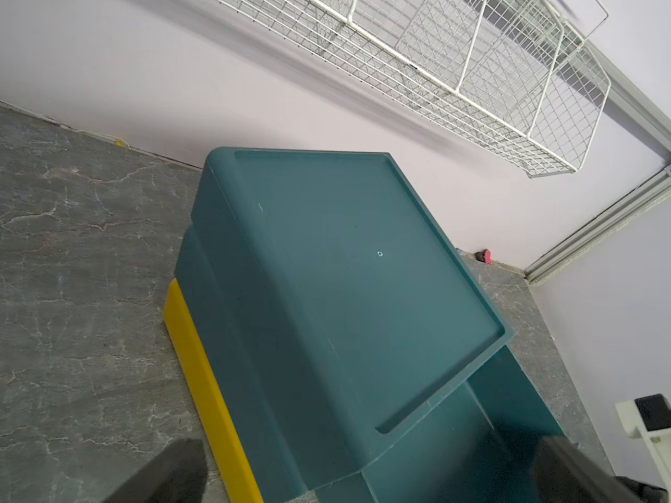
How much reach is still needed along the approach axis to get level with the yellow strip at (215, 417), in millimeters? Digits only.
150
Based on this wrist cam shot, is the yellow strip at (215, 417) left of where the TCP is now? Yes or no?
yes
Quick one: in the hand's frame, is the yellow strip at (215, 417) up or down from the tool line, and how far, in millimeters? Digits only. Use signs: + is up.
-164
